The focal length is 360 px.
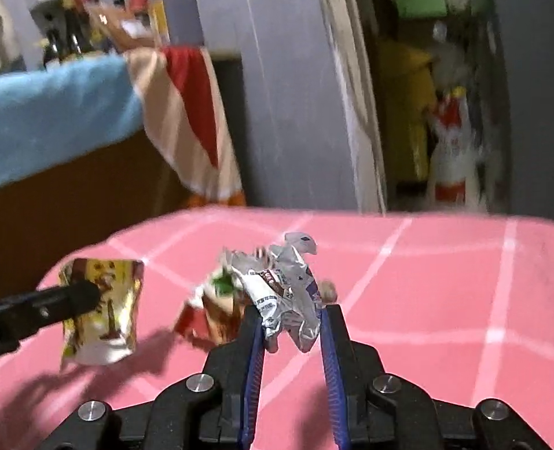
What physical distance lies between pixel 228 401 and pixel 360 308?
0.172 meters

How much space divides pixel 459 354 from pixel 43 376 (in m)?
0.271

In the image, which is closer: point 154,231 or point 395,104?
point 154,231

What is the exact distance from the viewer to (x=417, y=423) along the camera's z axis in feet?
0.201

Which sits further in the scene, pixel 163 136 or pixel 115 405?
pixel 163 136

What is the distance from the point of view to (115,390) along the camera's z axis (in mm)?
186

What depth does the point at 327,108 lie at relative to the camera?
0.680 metres

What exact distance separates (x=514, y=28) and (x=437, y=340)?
3.081ft

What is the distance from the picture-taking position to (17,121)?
305 millimetres

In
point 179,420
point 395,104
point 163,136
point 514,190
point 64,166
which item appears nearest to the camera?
point 179,420

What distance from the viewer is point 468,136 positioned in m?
1.343

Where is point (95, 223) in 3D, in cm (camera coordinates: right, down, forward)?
(-24.3, -0.1, 43.2)

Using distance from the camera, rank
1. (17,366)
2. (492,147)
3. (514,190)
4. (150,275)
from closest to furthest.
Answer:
(17,366)
(150,275)
(514,190)
(492,147)

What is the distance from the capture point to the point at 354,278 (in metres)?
0.265

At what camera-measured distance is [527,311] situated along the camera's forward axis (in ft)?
0.523

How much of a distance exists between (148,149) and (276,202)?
0.380 metres

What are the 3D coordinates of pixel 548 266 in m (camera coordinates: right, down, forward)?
(0.201, 0.031, 0.207)

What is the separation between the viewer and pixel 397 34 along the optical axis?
152.7 centimetres

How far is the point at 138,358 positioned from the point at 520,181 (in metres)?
1.039

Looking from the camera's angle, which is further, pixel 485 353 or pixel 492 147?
pixel 492 147

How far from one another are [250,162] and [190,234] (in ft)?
1.487

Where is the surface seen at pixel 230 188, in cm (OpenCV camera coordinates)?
(-8.6, -6.6, 64.4)

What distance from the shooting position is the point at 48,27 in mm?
669
